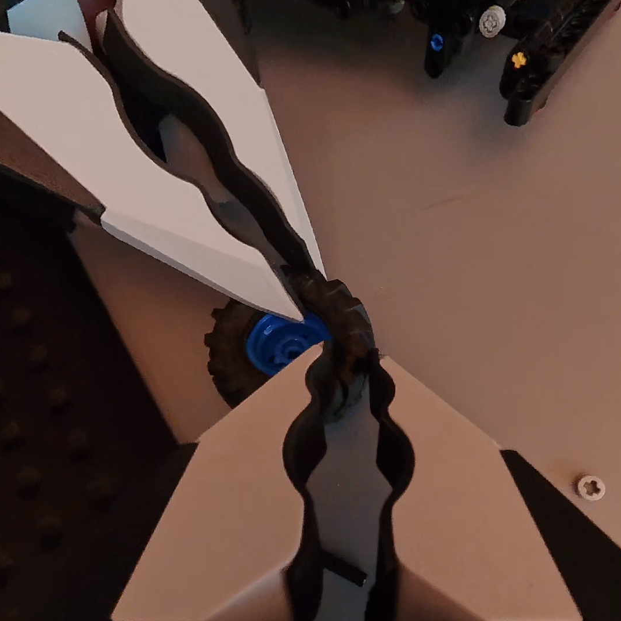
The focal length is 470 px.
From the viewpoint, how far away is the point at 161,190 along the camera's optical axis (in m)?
0.142

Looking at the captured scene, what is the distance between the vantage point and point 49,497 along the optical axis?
16.8 centimetres

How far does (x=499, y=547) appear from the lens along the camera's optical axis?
0.214ft

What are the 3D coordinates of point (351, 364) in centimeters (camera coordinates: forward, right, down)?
(14.4, 1.4, 1.9)

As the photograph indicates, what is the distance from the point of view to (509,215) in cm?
17.4

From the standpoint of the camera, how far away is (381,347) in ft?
0.559

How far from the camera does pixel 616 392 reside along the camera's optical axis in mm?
137

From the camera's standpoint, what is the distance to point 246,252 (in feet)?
0.491

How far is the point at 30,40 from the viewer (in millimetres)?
134

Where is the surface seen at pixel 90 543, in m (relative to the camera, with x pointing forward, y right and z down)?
(0.071, -0.034, 0.037)

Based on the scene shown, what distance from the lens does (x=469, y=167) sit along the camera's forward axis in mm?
187
